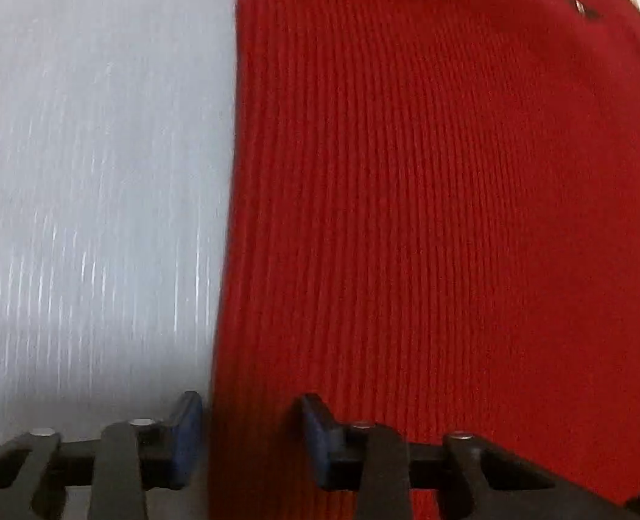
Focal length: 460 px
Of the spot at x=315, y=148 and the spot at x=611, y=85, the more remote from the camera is the spot at x=611, y=85.
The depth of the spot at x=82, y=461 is 0.08 m.
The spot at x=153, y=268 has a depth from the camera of 0.14 m.
